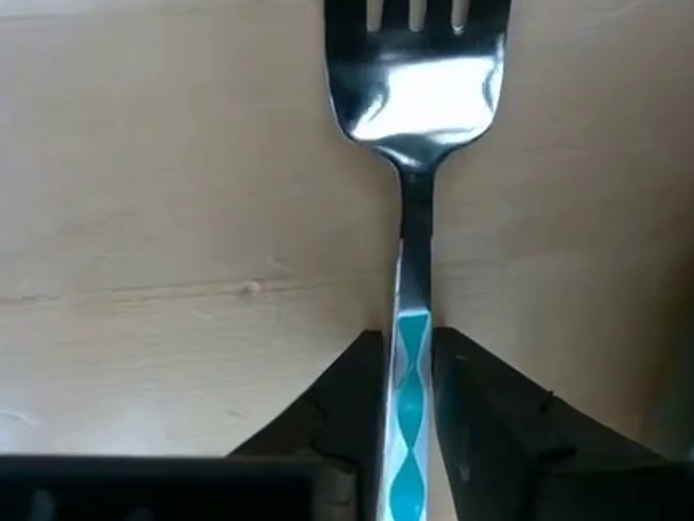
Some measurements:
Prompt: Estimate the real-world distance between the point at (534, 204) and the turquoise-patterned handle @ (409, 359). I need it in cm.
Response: around 4.1 centimetres

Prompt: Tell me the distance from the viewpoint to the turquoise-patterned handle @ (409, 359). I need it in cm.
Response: around 10.9 centimetres

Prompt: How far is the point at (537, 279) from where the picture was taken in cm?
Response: around 11.4 centimetres

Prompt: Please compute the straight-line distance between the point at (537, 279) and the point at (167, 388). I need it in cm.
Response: around 8.6 centimetres

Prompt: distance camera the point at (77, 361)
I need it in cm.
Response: around 10.9 centimetres

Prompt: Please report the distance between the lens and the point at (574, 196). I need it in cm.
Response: around 10.5 centimetres

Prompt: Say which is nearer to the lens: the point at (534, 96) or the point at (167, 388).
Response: the point at (534, 96)

